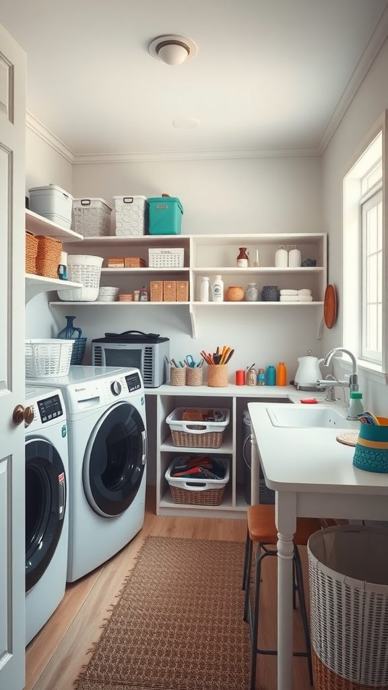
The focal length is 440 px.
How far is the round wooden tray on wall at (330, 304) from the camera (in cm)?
283.8
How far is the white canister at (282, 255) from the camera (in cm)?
308.8
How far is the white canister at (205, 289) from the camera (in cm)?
311.1
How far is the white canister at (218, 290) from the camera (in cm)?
310.0
